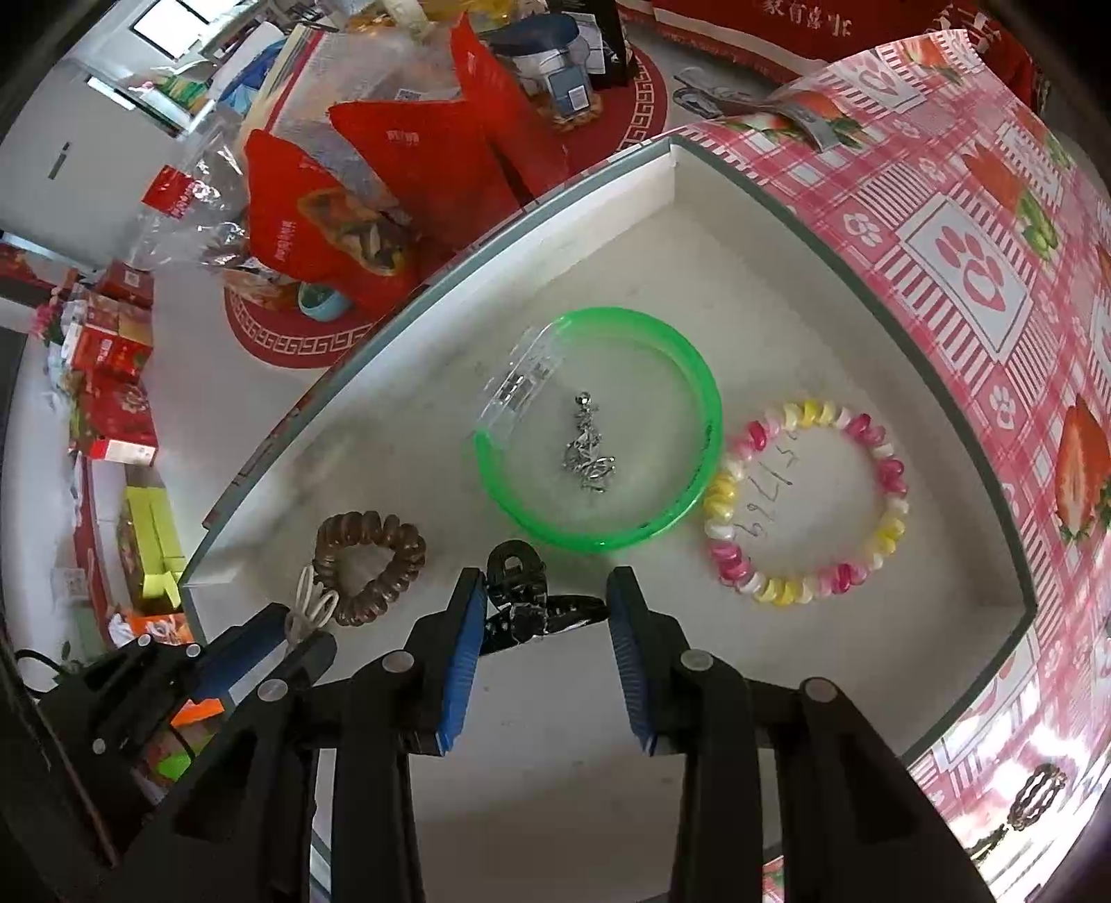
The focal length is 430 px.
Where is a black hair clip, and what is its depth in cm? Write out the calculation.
Pixel: (526, 612)
Endpoints: (518, 540), (545, 635)
Apparent size = √((545 − 518)² + (635 − 540)²) = 99 px
Real size ≈ 2.8 cm
Depth = focal length × real size ÷ apparent size = 430 × 2.8 ÷ 99 = 12.2 cm
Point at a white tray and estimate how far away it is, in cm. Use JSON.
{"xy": [546, 804], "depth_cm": 12.6}
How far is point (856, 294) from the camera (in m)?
0.095
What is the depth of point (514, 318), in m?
0.151
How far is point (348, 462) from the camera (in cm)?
16.3
